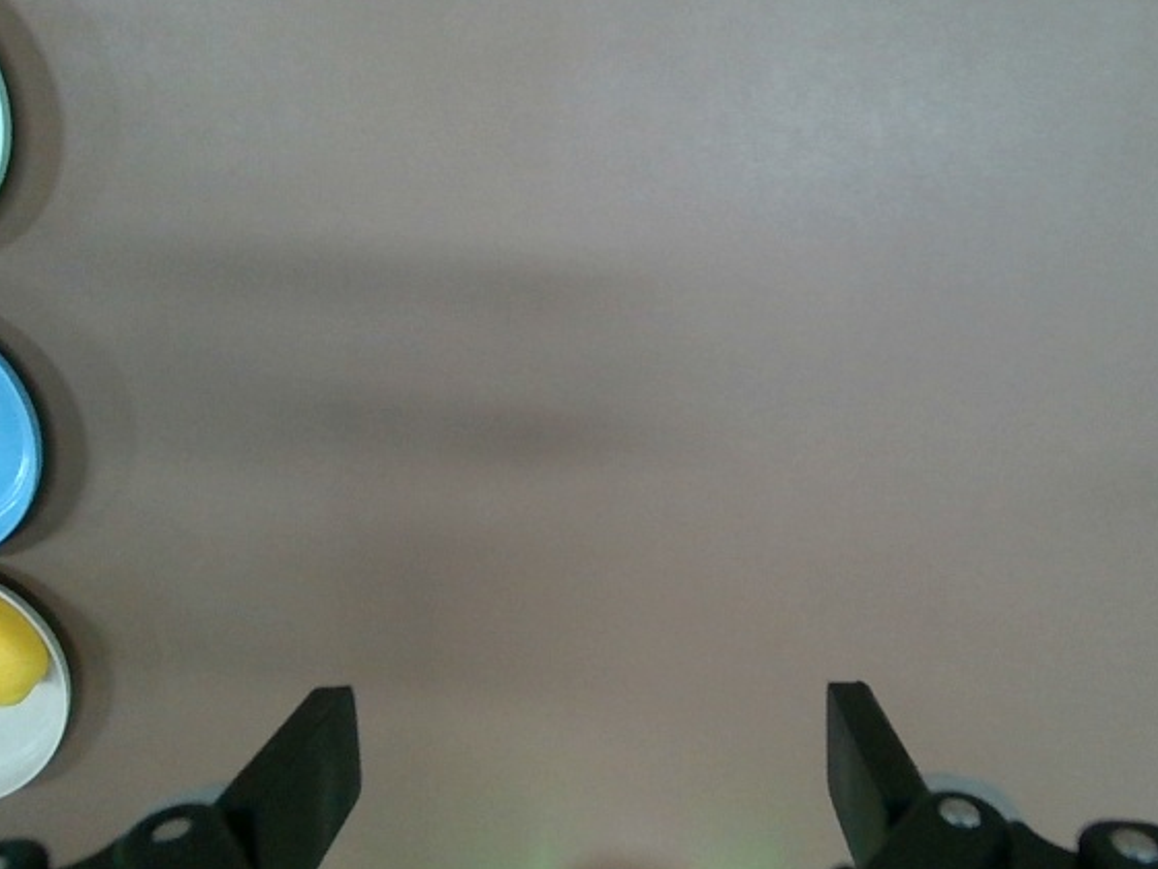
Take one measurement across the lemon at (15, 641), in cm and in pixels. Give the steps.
Physical span ≈ 6.5 cm
Opposite edges: (15, 609), (15, 702)
Apparent span = 702 - 609 = 93 px
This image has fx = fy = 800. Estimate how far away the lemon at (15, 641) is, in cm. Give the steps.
Depth = focal length × physical span / apparent span = 800 × 6.5 / 93 = 55.9 cm
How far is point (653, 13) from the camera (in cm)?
47.5
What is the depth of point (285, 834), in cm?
11.9
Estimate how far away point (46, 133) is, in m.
0.51
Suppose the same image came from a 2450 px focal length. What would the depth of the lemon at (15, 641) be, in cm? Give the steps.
Depth = focal length × physical span / apparent span = 2450 × 6.5 / 93 = 171.2 cm
